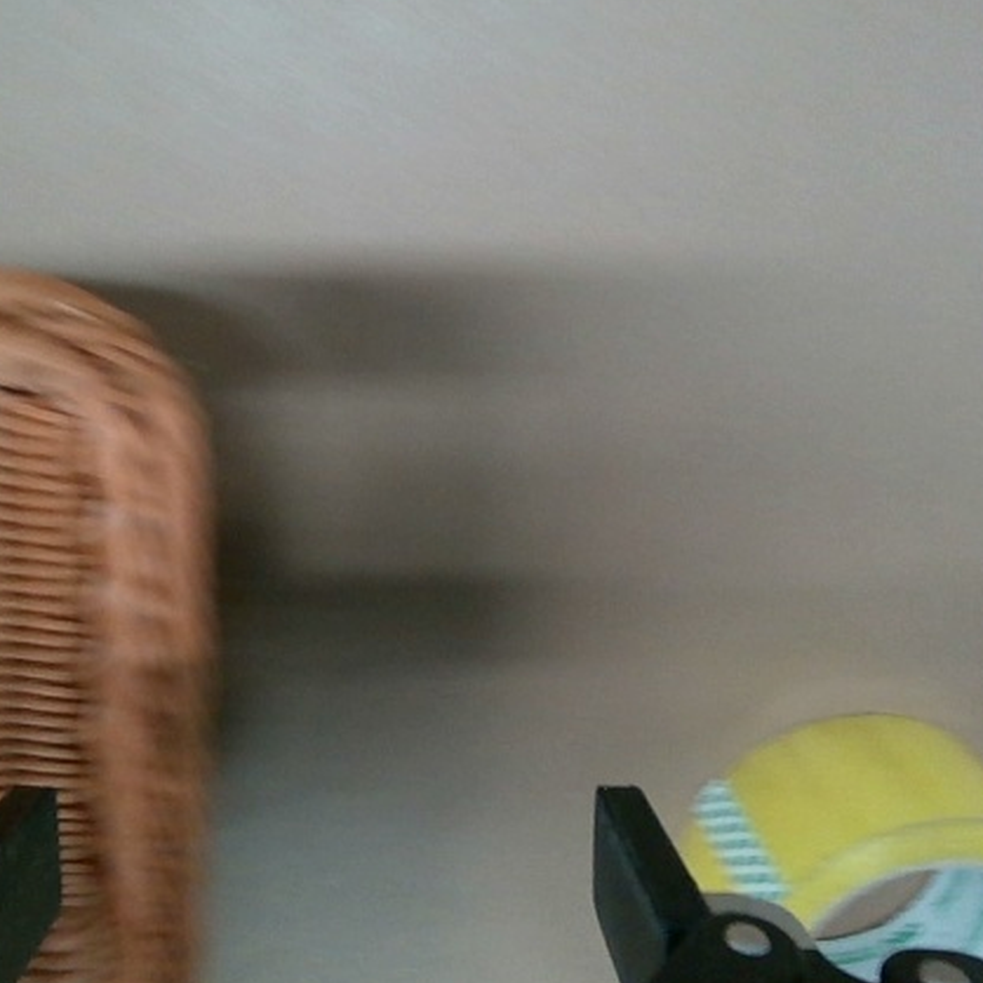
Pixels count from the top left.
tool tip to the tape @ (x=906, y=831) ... 17 centimeters.
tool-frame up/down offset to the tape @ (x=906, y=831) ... Down by 4 centimeters.
